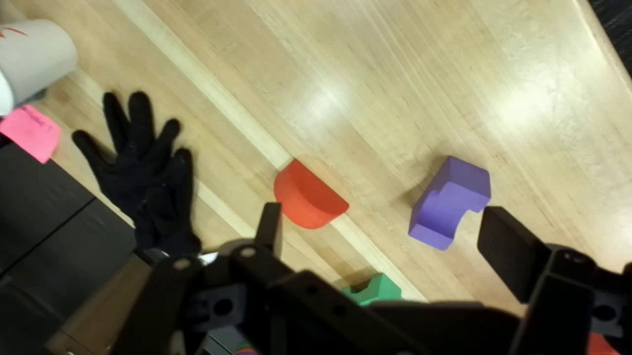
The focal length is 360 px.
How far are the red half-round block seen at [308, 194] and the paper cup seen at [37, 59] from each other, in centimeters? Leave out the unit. 29.4
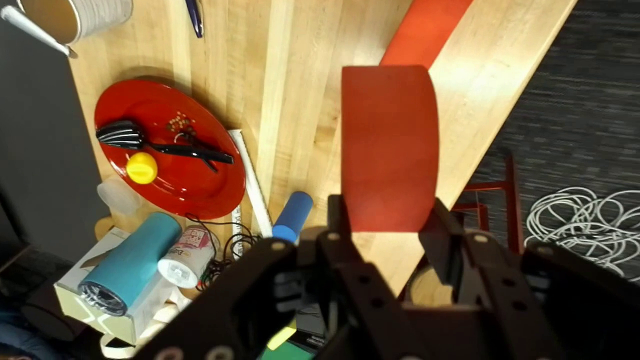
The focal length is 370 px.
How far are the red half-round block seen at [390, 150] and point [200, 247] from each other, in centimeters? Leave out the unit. 59.5
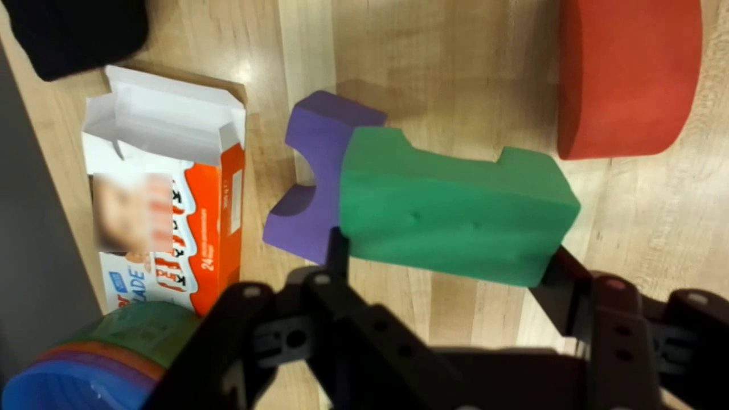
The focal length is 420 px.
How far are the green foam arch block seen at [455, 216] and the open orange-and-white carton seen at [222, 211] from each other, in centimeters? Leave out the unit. 14.3
